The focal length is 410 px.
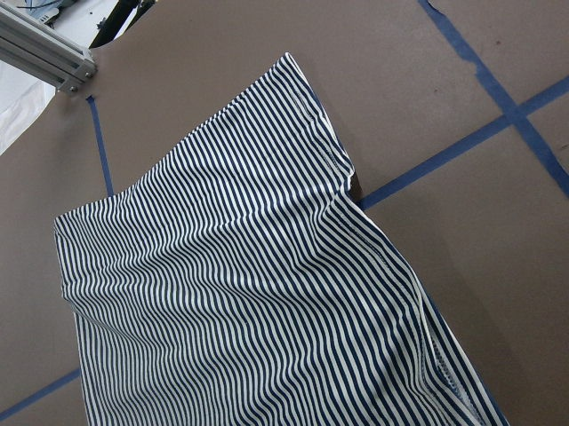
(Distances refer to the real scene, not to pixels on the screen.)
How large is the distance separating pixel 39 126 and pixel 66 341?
0.341 metres

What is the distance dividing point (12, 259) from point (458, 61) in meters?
0.614

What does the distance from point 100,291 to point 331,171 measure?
292 mm

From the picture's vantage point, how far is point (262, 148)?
0.399 m

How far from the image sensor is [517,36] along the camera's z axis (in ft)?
0.995

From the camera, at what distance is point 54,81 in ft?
1.855

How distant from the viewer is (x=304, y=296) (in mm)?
336

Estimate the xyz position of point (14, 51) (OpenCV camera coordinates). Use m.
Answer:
(-0.334, -0.199, 0.505)

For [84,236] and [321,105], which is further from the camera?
[84,236]

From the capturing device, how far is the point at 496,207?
284 millimetres

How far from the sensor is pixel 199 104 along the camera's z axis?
46.2cm

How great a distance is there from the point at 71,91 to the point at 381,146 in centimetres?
47.8

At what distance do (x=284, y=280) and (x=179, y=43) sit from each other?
333mm

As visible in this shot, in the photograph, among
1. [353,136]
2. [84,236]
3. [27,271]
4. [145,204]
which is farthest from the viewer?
[27,271]

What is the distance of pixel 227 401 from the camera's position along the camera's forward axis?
35.0 cm

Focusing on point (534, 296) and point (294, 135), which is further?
point (294, 135)

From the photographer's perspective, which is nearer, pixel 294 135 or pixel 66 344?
pixel 294 135

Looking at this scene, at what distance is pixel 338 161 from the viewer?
348 mm

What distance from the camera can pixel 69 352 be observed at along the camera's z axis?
0.474m

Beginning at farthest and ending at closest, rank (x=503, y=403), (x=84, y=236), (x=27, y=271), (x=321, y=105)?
(x=27, y=271)
(x=84, y=236)
(x=321, y=105)
(x=503, y=403)

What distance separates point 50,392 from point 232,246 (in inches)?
11.84

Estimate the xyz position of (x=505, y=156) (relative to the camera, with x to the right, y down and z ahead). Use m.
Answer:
(0.155, -0.039, 0.289)

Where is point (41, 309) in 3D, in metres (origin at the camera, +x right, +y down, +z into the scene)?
(-0.310, 0.124, 0.521)
